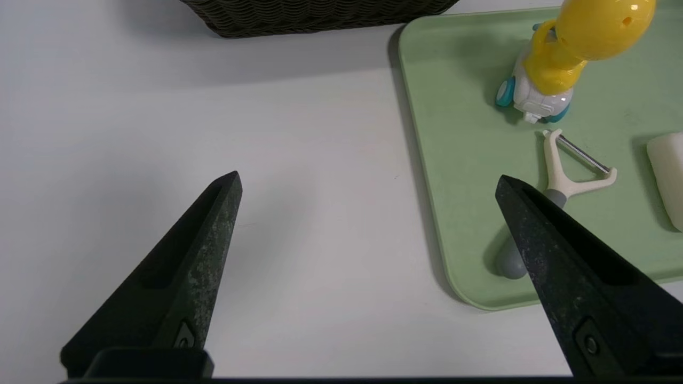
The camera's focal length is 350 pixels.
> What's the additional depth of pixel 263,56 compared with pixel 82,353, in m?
0.258 m
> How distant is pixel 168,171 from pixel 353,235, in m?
0.162 m
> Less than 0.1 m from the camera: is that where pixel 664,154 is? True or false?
False
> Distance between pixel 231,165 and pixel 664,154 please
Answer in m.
0.370 m
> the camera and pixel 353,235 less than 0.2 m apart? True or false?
False
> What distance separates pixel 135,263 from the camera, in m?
0.265 m
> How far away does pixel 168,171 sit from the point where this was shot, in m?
0.285 m
